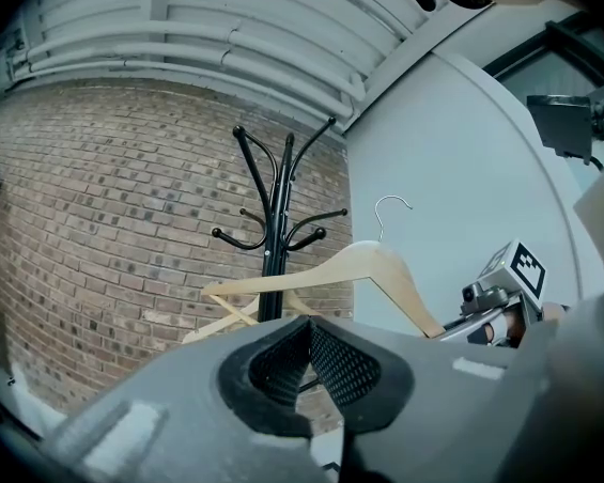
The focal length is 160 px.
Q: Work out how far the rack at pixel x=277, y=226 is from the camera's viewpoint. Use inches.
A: 13.7 inches or so.
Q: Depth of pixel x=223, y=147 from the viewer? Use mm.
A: Close to 772 millimeters.
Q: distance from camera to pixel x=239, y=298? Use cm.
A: 65.5 centimeters from the camera.
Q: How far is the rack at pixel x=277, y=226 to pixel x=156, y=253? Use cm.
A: My estimate is 57.9 centimeters.
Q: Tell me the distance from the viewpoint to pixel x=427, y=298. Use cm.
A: The camera is 55.7 centimeters from pixel x=427, y=298.
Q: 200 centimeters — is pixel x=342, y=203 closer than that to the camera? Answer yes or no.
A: Yes.
